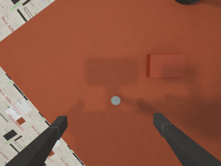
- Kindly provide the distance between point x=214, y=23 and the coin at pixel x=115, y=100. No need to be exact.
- 26 cm
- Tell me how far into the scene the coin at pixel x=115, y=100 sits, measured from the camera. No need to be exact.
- 30 cm
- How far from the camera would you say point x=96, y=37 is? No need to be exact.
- 27 cm
